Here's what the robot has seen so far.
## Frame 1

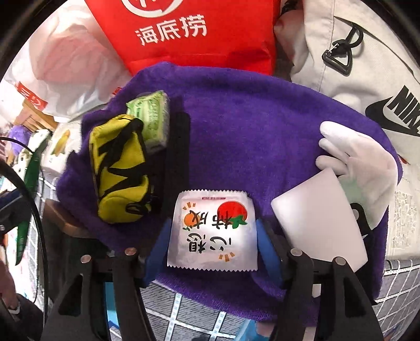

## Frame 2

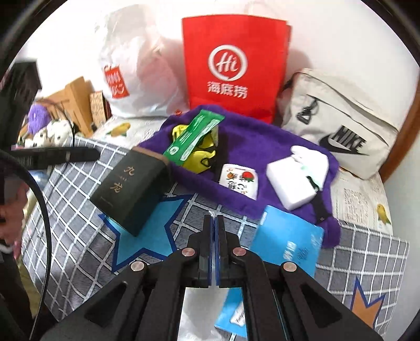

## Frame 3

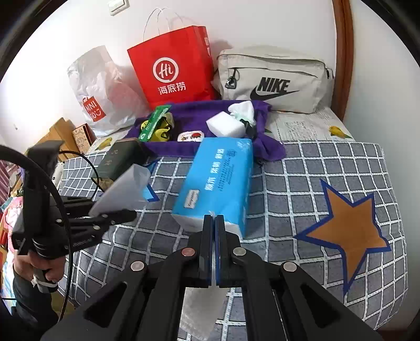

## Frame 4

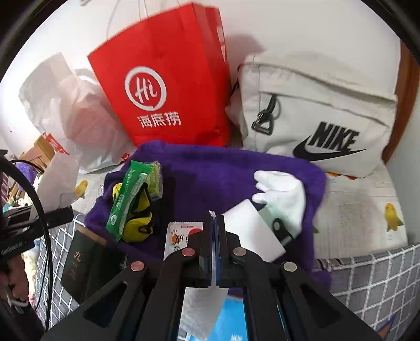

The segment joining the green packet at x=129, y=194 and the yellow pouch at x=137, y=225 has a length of 4.9 cm.
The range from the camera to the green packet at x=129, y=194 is 22.0 cm.
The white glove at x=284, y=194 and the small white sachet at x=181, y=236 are 14.7 cm apart.
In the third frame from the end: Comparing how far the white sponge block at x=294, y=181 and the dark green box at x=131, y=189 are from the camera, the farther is the white sponge block.
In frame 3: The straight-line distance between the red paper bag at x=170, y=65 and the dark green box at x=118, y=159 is 31.2 cm.
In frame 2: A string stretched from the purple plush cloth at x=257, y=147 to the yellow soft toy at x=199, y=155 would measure 13.9 cm.
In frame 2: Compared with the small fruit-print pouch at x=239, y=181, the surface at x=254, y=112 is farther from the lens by 7.3 cm.
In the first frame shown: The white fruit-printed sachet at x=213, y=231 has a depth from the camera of 12.1 cm.
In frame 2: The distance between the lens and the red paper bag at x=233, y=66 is 27.9 cm.
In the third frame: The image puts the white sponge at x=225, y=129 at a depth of 31.9 cm.
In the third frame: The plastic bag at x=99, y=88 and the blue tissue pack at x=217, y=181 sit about 48.3 cm from each other.
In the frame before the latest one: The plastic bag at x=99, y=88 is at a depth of 35.7 cm.
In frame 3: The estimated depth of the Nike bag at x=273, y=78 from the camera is 35.8 cm.
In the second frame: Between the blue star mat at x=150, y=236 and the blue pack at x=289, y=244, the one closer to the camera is the blue pack.
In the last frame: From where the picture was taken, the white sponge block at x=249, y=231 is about 17.3 cm away.
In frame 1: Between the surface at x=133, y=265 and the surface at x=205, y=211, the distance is 7.3 cm.
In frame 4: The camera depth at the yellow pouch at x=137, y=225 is 20.6 cm.
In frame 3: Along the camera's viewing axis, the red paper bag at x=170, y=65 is 37.5 cm out.
